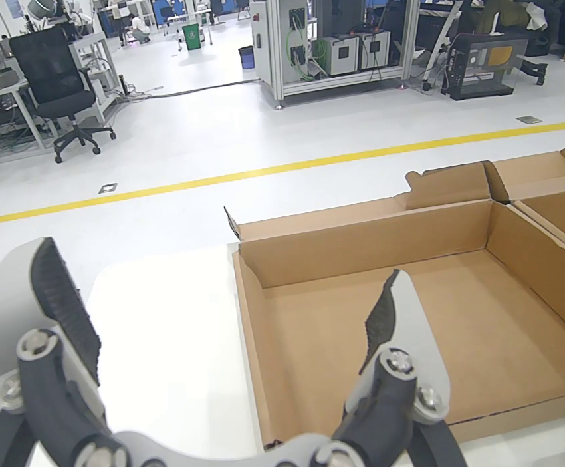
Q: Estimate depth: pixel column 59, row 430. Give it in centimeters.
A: 5.6 cm
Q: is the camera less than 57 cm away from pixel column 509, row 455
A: yes
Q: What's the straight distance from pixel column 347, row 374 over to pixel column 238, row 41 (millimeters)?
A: 5892 mm
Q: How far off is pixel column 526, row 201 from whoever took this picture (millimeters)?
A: 418 mm
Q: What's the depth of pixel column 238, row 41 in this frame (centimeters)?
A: 518.9 cm
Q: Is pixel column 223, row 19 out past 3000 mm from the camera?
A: yes
